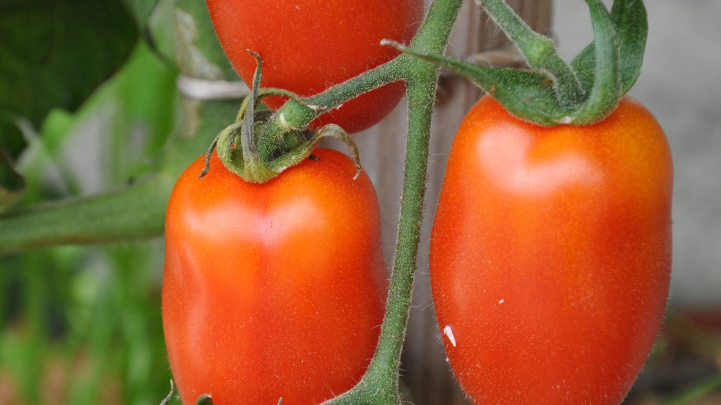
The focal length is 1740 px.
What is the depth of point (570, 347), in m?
0.329
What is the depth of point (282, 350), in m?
0.355
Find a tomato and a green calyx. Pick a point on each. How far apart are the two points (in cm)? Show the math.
Tomato: pixel (552, 264), depth: about 32.2 cm
Green calyx: pixel (561, 78), depth: about 31.7 cm
Difference across the image: about 3.4 cm
Depth difference = 32.2 - 31.7 = 0.5 cm
Total distance = sqrt(difference across the image^2 + depth difference^2) = sqrt(3.4^2 + 0.5^2) = 3.4 cm
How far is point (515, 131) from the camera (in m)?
0.322
